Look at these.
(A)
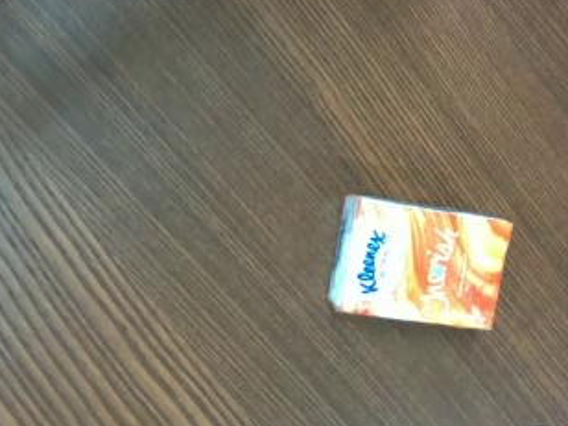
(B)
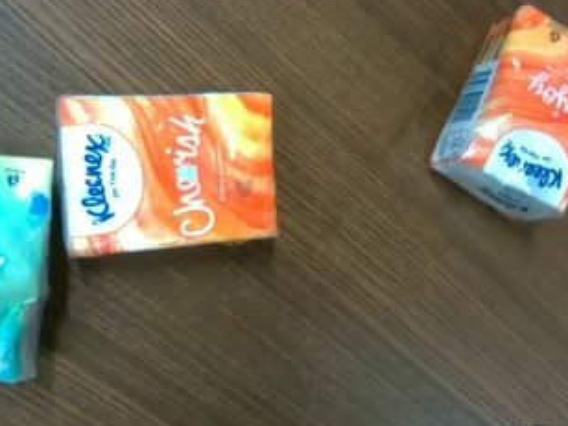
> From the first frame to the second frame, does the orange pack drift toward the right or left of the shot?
left
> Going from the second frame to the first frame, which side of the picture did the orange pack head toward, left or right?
right
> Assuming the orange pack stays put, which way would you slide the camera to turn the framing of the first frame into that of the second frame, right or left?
right
